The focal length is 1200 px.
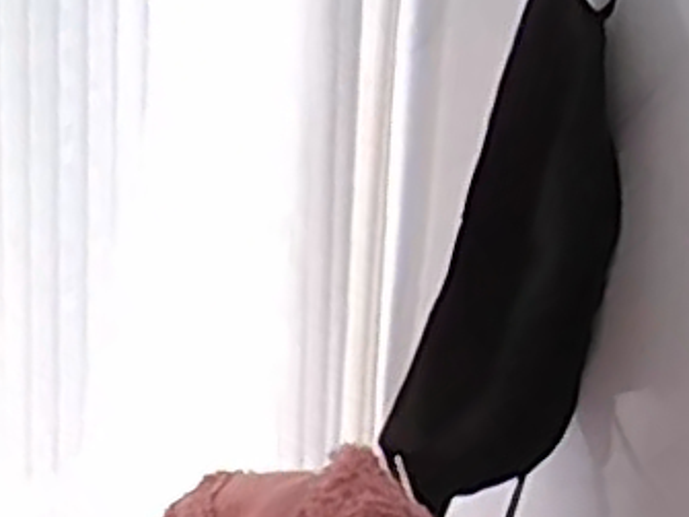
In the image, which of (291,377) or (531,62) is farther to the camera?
(291,377)

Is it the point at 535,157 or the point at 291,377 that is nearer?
the point at 535,157

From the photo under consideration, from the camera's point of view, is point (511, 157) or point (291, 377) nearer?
point (511, 157)

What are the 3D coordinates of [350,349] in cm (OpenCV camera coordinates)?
(0.4, 5.2, 68.3)

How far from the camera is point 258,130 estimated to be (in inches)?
25.53

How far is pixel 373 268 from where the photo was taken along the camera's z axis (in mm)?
684

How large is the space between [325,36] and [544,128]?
148 millimetres

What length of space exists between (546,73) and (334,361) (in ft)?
0.742

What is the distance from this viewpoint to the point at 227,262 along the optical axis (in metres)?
0.669

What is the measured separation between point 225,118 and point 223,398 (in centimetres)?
15.6

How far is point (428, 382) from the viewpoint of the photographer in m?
0.558

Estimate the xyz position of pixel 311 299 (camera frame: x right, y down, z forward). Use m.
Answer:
(-0.018, 0.023, 0.661)

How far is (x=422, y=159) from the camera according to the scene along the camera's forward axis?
69.1 centimetres

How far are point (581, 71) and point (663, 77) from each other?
5.7cm

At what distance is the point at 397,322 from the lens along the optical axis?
0.707 m

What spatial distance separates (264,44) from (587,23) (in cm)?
20.0

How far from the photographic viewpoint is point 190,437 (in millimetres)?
682

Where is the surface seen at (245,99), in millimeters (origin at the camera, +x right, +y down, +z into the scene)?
(-53, -85, 654)

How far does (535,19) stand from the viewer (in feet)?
1.742

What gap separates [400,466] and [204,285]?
0.549ft

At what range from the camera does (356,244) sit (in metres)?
0.670
